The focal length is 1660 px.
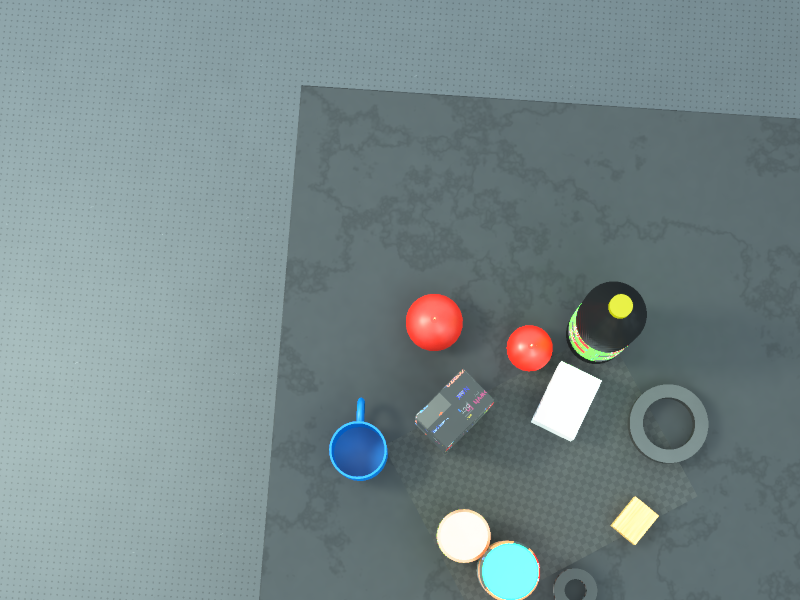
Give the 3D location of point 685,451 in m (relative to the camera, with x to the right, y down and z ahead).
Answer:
(0.414, 0.220, 2.413)

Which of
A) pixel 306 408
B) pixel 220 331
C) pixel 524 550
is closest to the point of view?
pixel 524 550

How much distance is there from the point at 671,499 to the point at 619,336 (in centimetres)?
34.3

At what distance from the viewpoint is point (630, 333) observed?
221.1 cm

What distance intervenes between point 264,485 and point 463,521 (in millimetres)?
797

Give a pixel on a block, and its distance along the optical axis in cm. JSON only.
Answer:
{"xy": [634, 520], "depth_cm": 240.0}

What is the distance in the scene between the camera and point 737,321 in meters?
2.464

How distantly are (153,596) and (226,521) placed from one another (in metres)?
0.187

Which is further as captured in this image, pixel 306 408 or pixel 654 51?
pixel 654 51

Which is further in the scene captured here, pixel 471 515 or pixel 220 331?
pixel 220 331

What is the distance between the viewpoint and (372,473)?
235.0cm

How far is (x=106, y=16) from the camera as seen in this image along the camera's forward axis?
3.167 metres

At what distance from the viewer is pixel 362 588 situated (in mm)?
2413

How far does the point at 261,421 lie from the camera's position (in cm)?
305.5

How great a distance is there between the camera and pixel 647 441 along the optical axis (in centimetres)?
241.6

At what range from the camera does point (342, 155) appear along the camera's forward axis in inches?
98.62

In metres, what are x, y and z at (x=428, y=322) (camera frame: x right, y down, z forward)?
(0.041, 0.032, 2.391)

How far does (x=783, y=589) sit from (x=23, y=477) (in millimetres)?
1401
